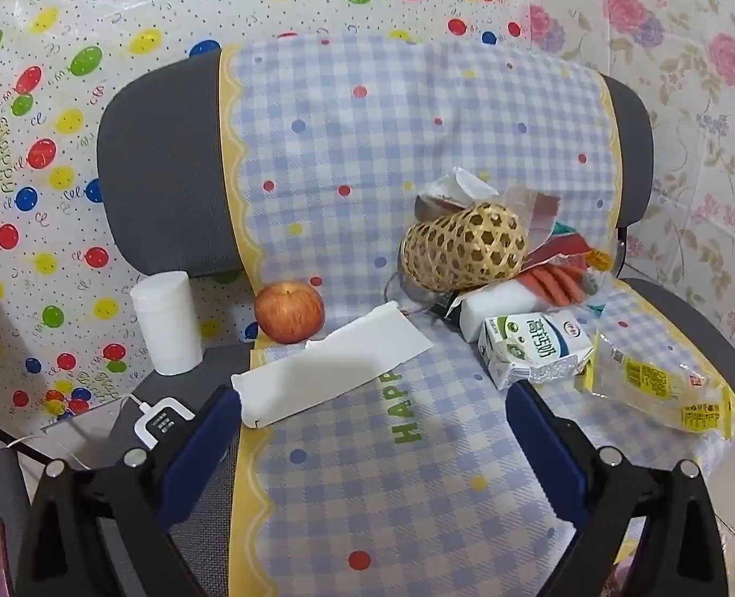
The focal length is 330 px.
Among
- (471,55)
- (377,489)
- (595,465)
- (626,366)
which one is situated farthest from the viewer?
(471,55)

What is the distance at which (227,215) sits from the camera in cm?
34.0

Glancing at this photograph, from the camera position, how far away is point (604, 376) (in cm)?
28.6

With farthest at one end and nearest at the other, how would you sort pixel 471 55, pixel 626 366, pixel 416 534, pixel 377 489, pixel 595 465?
1. pixel 471 55
2. pixel 626 366
3. pixel 377 489
4. pixel 416 534
5. pixel 595 465

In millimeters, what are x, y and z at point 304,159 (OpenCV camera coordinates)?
(-68, -150, 331)

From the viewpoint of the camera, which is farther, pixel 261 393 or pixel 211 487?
pixel 261 393

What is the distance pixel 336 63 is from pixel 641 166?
52.2 cm

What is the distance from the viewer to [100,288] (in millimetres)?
410

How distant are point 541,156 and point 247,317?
0.550 metres

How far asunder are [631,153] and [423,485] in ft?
1.908

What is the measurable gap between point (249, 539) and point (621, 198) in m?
0.659

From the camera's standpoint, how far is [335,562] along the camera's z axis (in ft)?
0.577

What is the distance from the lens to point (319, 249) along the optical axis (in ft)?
1.260

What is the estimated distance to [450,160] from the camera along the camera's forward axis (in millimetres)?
365

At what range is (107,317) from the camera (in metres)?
0.438

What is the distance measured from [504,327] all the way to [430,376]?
0.290ft

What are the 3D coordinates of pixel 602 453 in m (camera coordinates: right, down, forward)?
(0.059, 0.039, 0.061)

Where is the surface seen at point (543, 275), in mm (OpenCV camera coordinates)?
(177, -23, 300)

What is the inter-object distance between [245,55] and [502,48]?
0.344 metres

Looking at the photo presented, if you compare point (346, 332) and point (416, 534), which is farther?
point (346, 332)

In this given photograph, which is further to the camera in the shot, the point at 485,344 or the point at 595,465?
the point at 485,344

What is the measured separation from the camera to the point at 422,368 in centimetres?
32.3

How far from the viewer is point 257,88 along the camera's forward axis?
0.300m
